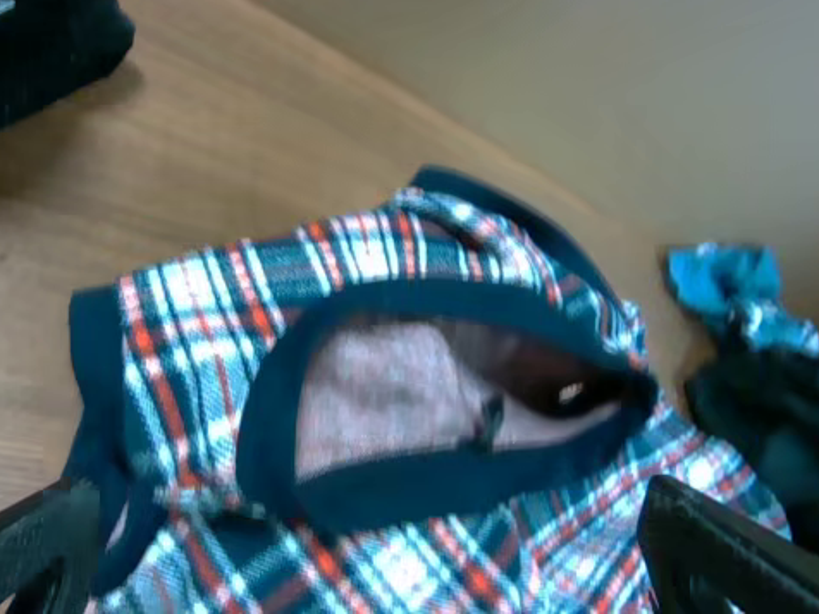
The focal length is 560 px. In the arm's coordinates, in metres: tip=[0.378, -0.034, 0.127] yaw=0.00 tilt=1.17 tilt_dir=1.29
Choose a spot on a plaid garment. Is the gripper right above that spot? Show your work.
Plaid garment: at (367, 570)
Spot straight below the gripper: (160, 595)
Offset right in the picture ≈ 0.062 m
Offset up in the picture ≈ 0.011 m
Picture right, in the arm's axes = (cos(yaw), sin(yaw)) = (cos(0.00), sin(0.00)) = (1.000, 0.000)
Picture up, in the arm's axes = (-sin(yaw), cos(yaw)) = (0.000, 1.000)
Move = offset right * picture right + offset up * picture up = 0.062 * (1.000, 0.000) + 0.011 * (0.000, 1.000) = (0.062, 0.011) m
New position = tip + move = (0.378, -0.034) + (0.062, 0.011) = (0.440, -0.023) m
Distance to move = sqrt(0.062^2 + 0.011^2) = 0.063 m
Lined up (within 0.02 m)? 0.063 >= 0.02, so no
